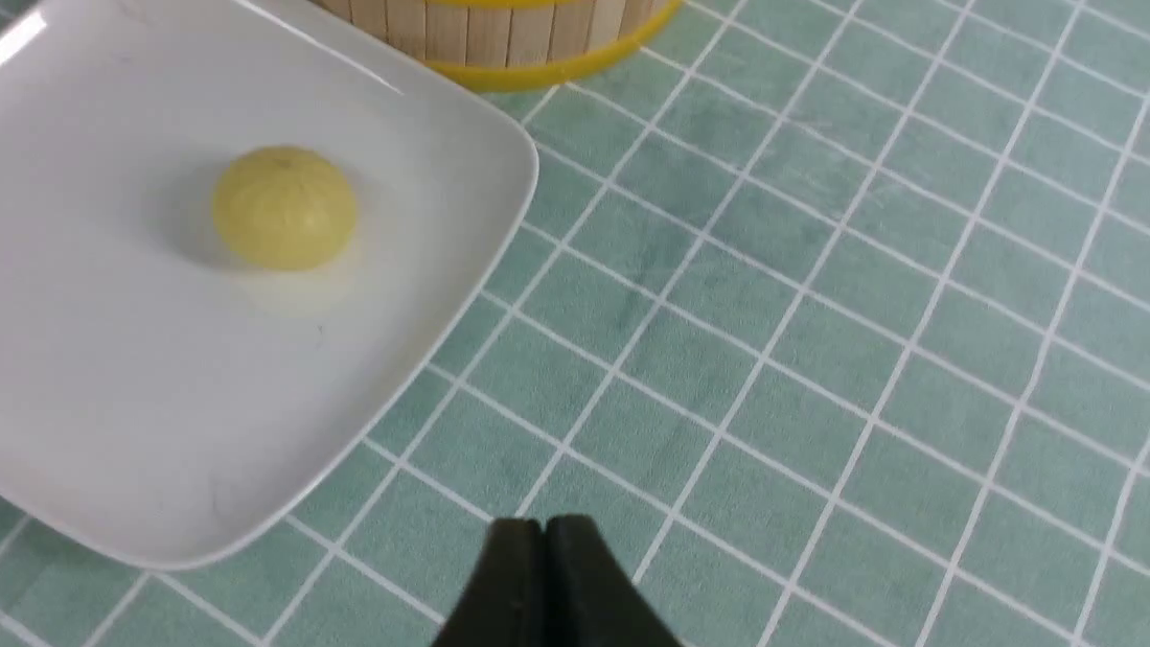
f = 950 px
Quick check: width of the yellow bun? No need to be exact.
It's about 2 inches across.

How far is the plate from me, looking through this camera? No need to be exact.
Estimated at 14 inches.

